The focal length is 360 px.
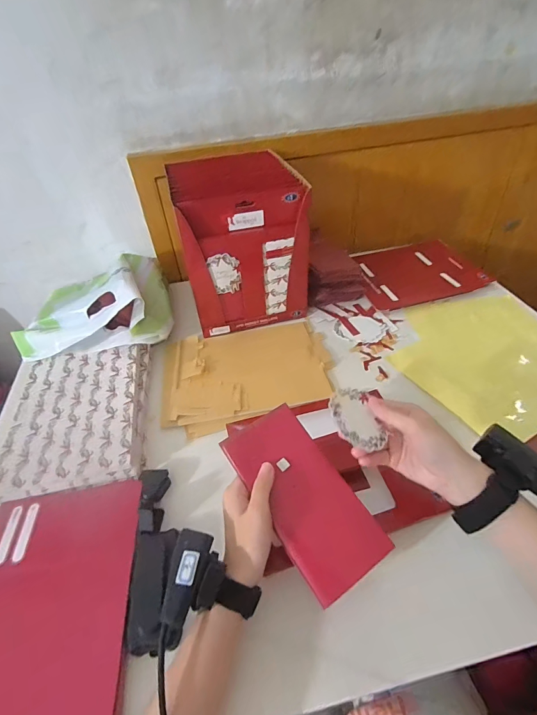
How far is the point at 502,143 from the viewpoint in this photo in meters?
0.81

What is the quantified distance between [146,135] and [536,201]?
3.258 ft

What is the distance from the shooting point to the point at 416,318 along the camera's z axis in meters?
0.67

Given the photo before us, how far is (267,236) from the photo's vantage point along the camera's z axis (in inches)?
22.45

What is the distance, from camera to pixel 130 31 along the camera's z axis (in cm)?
57.4

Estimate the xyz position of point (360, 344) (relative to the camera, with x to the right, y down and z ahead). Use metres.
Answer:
(0.161, -0.022, 0.628)

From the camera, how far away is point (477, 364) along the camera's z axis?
0.58 metres

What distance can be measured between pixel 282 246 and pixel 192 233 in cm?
14.4

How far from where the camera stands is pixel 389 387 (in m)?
0.55

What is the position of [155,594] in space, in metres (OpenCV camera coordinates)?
(-0.115, 0.241, 0.360)

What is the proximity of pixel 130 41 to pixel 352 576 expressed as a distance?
2.675 ft

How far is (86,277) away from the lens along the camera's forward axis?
82.5 centimetres

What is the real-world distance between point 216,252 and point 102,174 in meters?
0.34

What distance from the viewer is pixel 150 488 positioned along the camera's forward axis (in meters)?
0.44

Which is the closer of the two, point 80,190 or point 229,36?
point 229,36

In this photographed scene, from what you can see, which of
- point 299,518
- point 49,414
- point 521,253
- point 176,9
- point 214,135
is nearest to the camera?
point 299,518

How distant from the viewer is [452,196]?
0.88m

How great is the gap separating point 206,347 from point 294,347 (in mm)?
156

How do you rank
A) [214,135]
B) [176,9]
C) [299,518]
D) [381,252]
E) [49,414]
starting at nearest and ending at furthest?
[299,518] → [49,414] → [176,9] → [214,135] → [381,252]

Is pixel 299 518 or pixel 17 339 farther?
pixel 17 339

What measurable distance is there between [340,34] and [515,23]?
1.232 ft

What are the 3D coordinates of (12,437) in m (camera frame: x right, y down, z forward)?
(-0.354, 0.111, 0.491)

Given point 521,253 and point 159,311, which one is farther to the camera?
point 521,253
